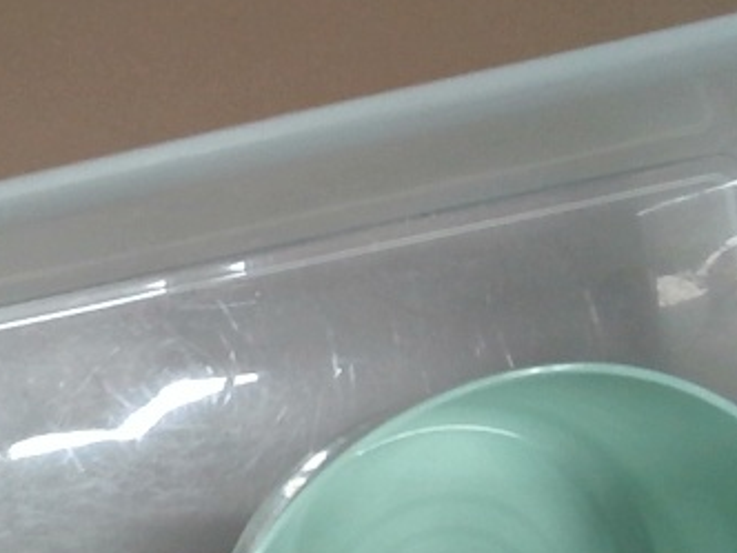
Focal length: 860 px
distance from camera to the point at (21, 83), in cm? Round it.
25 centimeters.

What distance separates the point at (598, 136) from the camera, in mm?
245 millimeters.

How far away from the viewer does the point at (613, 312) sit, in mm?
254 millimeters.

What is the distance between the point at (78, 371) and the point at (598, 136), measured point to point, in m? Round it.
0.16 meters.

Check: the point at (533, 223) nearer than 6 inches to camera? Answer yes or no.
No.

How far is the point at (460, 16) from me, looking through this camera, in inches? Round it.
10 inches.

